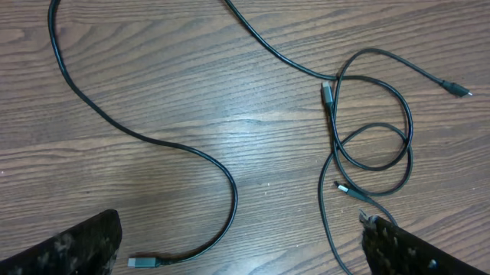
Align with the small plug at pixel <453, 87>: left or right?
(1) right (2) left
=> (1)
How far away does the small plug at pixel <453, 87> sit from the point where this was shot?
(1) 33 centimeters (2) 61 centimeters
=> (1)
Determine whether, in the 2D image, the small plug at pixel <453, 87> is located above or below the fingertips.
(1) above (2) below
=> (1)
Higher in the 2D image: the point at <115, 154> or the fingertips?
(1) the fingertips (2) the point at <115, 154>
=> (2)
